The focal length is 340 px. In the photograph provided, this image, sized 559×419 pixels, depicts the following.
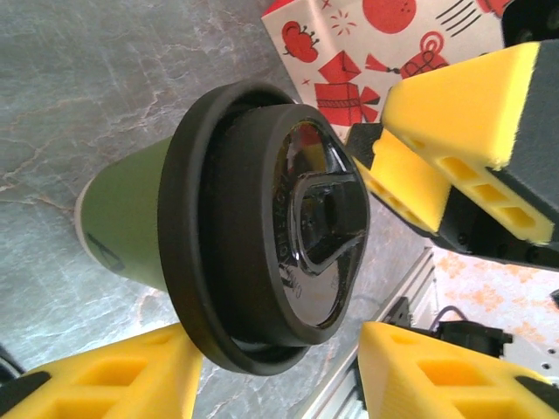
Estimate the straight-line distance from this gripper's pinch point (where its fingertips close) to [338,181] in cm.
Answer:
5.6

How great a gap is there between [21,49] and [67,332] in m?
0.135

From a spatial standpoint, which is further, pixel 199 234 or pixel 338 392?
pixel 338 392

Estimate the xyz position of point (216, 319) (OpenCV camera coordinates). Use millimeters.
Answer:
(-12, 23, 72)

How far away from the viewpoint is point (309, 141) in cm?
10.1

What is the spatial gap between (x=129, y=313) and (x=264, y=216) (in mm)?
157

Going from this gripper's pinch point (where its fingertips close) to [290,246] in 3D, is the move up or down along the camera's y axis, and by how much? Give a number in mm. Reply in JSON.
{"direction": "up", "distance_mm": 25}

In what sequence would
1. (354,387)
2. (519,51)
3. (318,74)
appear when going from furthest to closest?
(354,387), (318,74), (519,51)

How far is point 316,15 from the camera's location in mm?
272

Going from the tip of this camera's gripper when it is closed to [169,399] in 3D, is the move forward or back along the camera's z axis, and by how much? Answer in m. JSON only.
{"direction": "back", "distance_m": 0.025}

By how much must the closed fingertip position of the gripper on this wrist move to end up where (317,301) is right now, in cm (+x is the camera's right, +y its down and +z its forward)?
(1.1, -0.9, 0.5)

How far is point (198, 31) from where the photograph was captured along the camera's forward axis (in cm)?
24.0

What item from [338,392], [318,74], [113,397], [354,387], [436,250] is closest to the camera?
[113,397]

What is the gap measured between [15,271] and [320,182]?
0.463 feet

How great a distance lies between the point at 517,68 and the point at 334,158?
55 mm

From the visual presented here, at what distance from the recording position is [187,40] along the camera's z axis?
232 mm

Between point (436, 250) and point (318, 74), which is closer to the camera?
point (318, 74)

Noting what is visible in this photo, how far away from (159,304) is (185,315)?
15.1 centimetres

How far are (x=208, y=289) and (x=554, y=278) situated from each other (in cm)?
76.9

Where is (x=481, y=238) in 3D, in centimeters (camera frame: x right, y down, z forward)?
(9.8, 1.4, 16.2)

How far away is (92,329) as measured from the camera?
0.176 metres

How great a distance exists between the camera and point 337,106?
1.075 feet

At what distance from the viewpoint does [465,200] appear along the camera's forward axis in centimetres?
16.6

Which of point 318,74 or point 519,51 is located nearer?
point 519,51

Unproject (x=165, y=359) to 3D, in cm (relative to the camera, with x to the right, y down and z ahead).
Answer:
(-2.2, 3.0, 6.9)

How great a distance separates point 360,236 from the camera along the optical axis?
129mm

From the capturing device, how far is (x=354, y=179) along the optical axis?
12.7 centimetres
